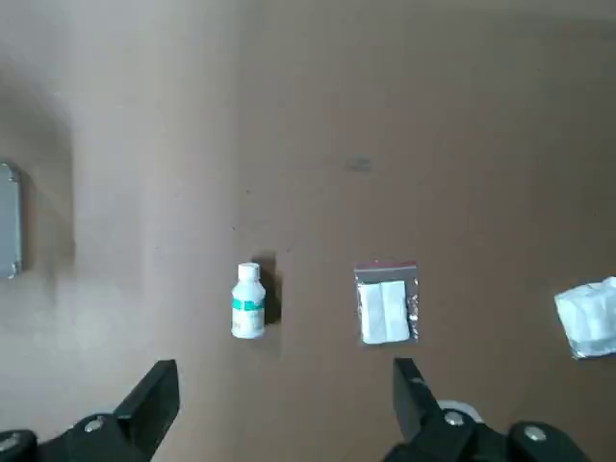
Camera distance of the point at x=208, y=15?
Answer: 50.4 centimetres
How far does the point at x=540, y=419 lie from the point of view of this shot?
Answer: 56.5 centimetres
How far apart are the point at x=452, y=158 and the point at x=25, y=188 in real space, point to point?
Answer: 61.3 centimetres
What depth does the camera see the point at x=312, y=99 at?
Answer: 51.5 centimetres
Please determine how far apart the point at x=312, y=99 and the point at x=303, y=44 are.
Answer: 7.4 centimetres
